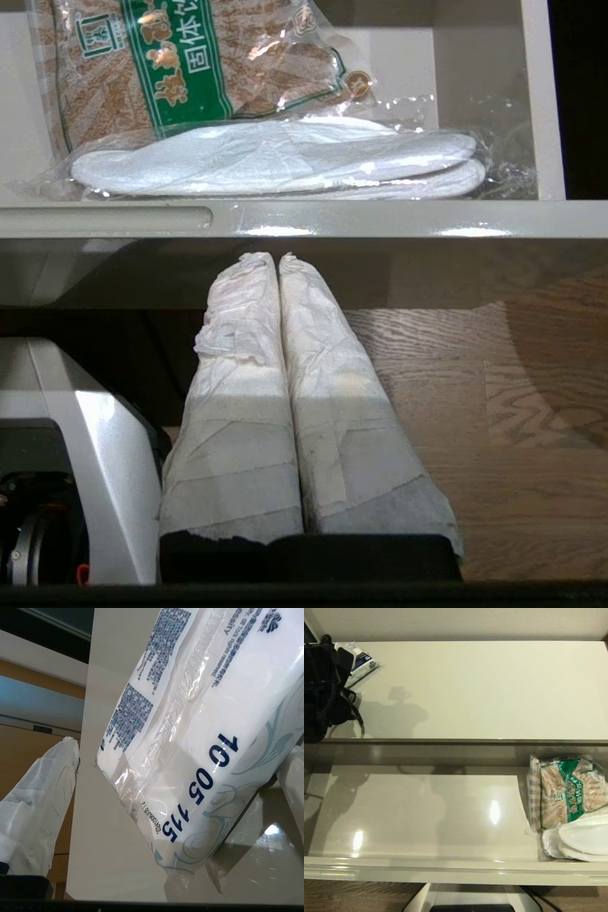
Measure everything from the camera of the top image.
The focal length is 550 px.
In camera coordinates, the slippers near [275, 162] has a depth of 35 cm.
The depth of point [472, 415] is 85 cm.
The actual distance between point [599, 557] and the slippers near [275, 162] is close to 80 cm.
Point [199, 166] sits 34 cm from the camera.
Point [91, 337] lies at roughly 82 cm from the camera.
The z-distance from the camera to point [81, 69] is 40 cm.
Measured from the camera, the farther of point [54, 371] and point [599, 557] is point [599, 557].
